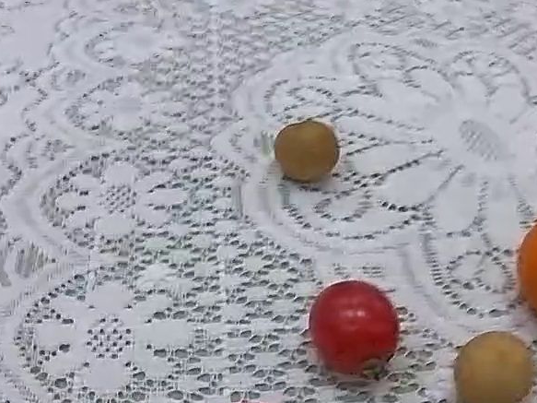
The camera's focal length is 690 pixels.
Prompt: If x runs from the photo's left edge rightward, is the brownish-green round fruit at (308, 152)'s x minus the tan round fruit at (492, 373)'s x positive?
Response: No.

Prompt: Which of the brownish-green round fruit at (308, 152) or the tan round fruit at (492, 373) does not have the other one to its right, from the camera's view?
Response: The tan round fruit.

